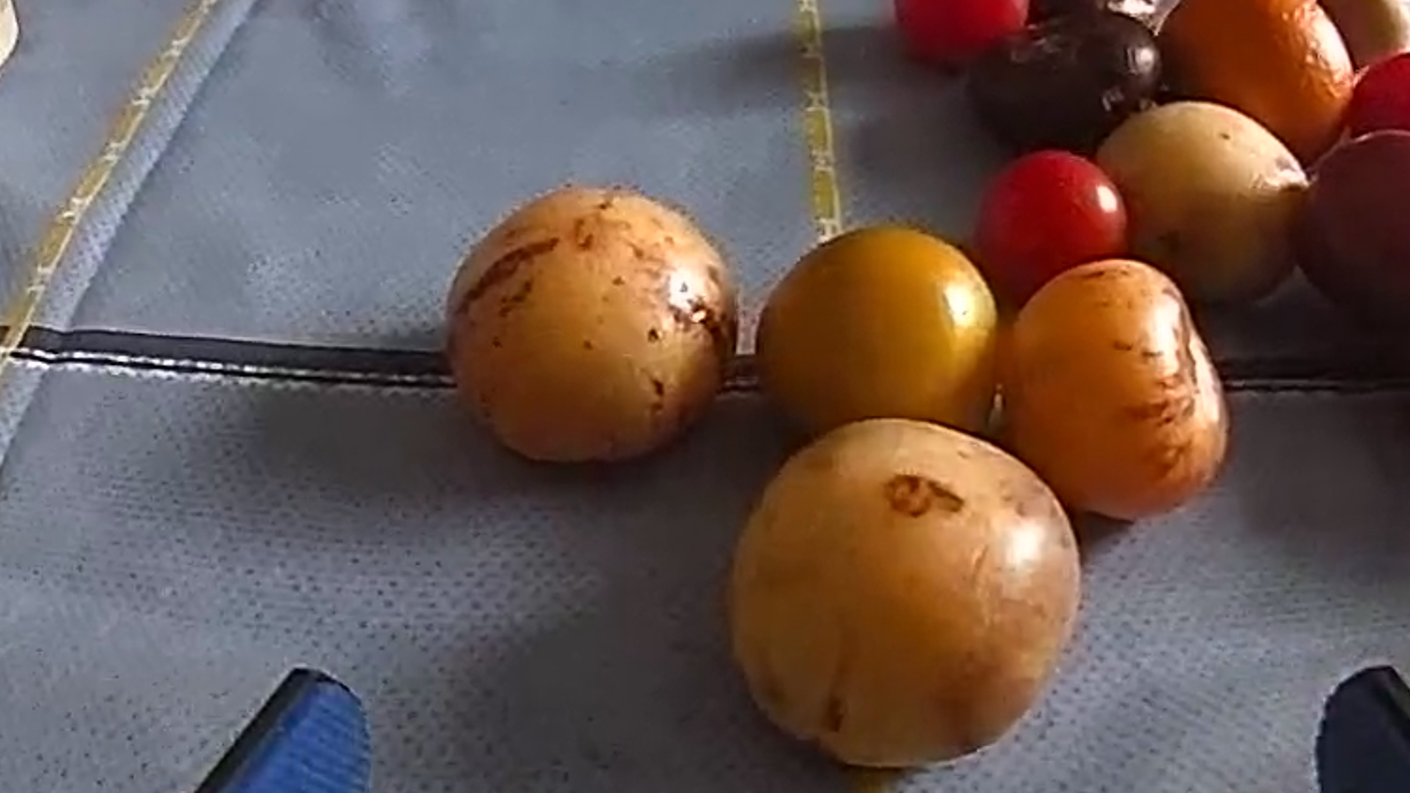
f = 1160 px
> Reading the photo left to right like a line of English text, do you come to the dark round fruit at column 1060, row 83 after or before the photo's centre? Return JSON.
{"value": "after"}
> In a top-bottom mirrored copy of this photo, which side shows the dark round fruit at column 1060, row 83, right or left? Return JSON.
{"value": "right"}
